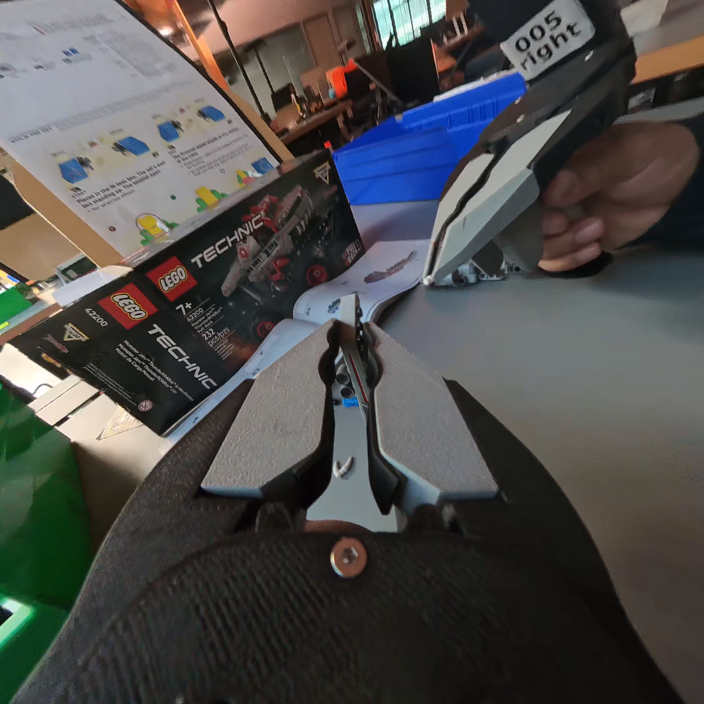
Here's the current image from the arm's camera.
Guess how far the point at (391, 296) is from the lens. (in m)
0.303m
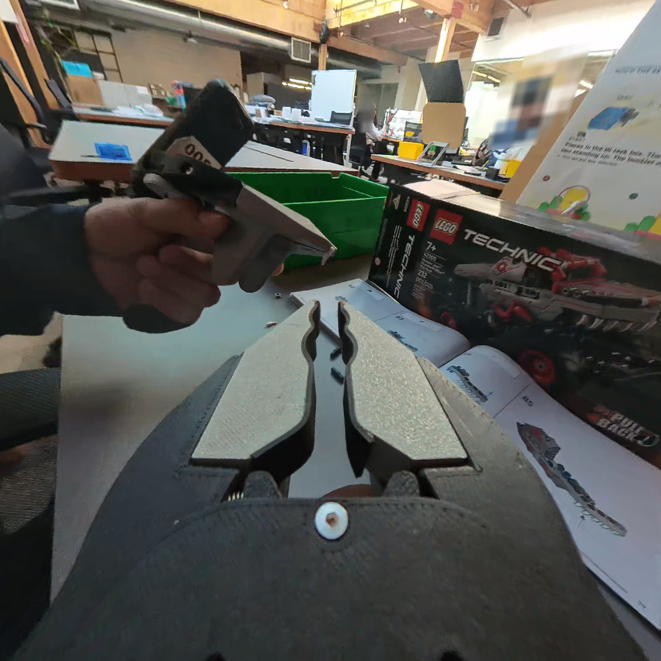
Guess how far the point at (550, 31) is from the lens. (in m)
4.825m
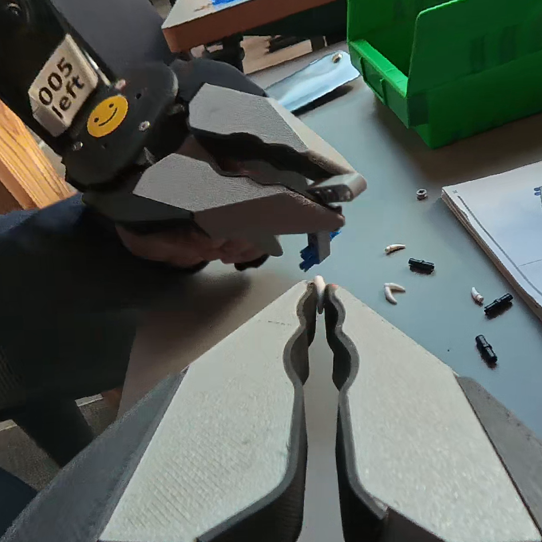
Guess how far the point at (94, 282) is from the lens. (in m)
0.344m
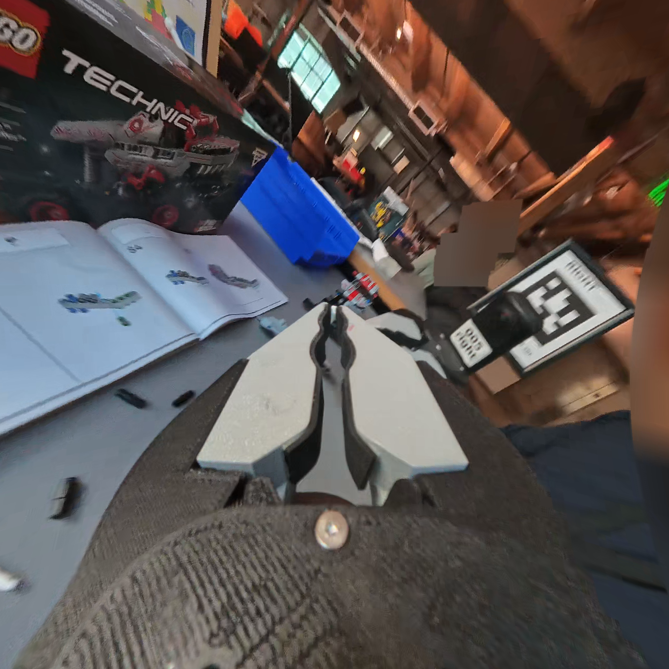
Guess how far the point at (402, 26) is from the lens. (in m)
4.705m
